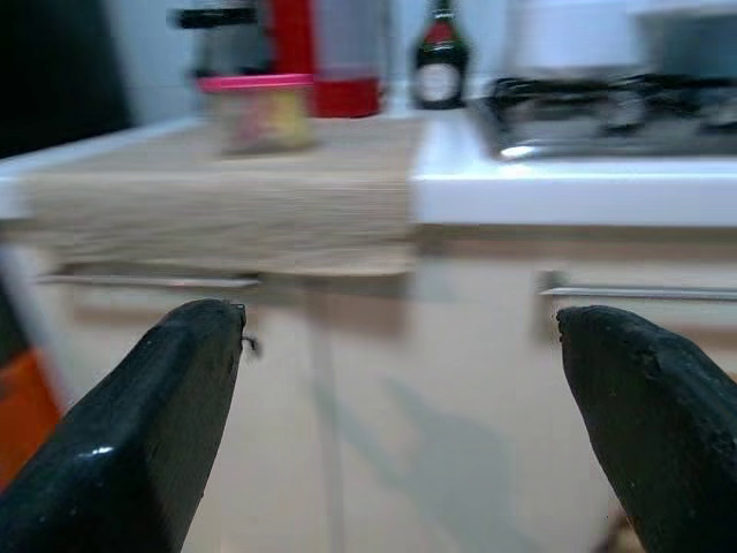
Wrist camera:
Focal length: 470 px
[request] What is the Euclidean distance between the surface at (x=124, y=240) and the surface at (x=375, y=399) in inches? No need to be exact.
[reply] Somewhere around 10 inches.
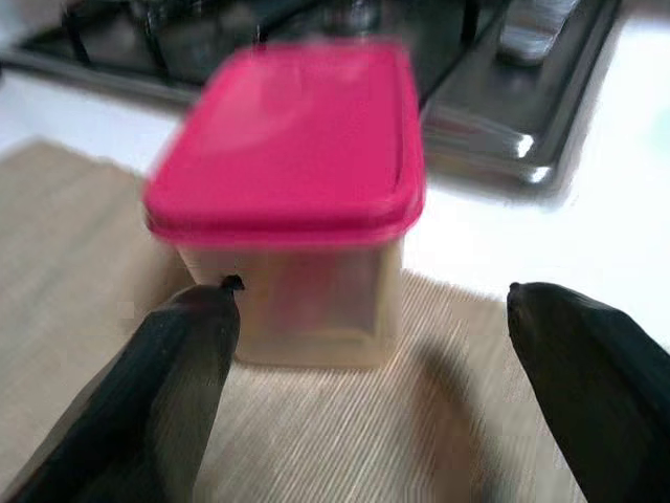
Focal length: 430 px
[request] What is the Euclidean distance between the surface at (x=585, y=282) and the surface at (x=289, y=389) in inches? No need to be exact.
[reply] Somewhere around 4 inches.
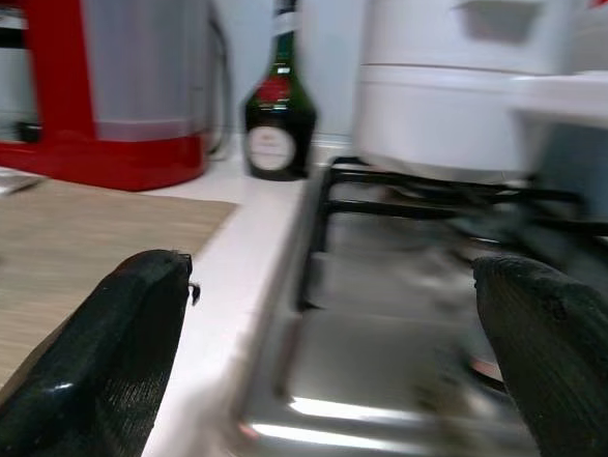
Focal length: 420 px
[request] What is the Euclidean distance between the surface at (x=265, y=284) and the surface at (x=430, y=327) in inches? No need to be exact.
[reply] Somewhere around 4 inches.
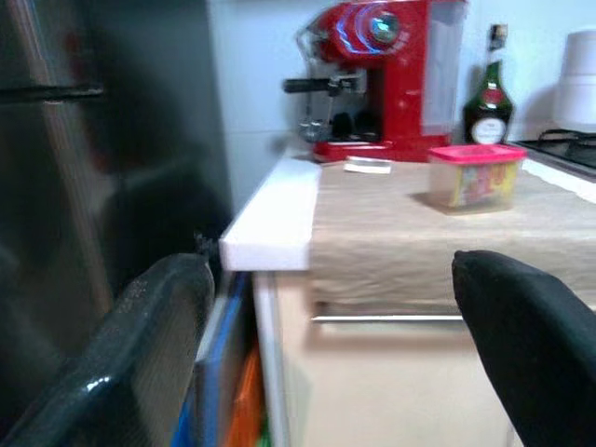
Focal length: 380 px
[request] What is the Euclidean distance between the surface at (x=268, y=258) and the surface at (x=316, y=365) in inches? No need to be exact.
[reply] Somewhere around 6 inches.
